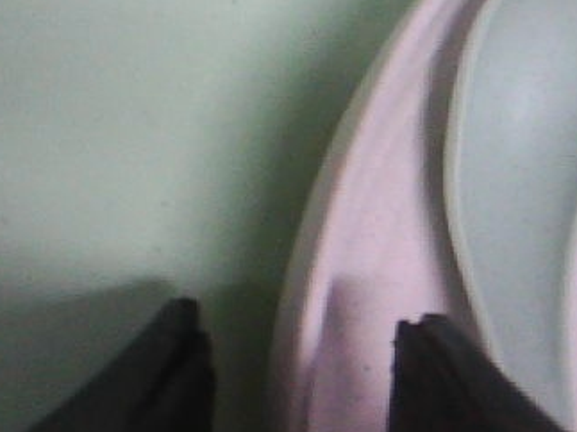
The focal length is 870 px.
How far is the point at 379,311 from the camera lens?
14.9 centimetres

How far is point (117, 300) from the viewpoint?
12.8cm

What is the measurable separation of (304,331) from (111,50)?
0.05 metres

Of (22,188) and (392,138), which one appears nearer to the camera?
(22,188)

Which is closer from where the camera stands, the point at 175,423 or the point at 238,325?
the point at 175,423

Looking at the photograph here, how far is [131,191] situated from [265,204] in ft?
0.08

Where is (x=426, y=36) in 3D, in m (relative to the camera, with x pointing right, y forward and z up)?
(0.024, 0.149, 0.031)

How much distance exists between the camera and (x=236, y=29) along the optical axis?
14.5 cm

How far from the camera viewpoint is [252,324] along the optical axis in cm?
14.1

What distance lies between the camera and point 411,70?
0.491ft

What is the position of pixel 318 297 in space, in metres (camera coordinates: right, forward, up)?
(0.004, 0.126, -0.012)

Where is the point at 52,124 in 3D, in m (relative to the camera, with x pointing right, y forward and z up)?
(-0.033, 0.125, 0.013)

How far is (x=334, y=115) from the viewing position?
0.509ft

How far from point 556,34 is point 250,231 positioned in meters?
0.07

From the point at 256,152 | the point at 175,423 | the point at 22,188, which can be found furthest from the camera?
the point at 256,152

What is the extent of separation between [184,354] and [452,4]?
81 millimetres

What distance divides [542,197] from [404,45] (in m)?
0.04

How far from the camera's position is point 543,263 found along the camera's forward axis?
0.17 meters

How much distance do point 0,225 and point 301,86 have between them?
5.7 centimetres

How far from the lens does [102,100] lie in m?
0.13

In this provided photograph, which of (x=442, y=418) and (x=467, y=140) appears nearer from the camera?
(x=442, y=418)

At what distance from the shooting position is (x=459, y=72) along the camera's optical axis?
0.15 metres

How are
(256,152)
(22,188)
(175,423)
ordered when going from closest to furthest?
(175,423), (22,188), (256,152)
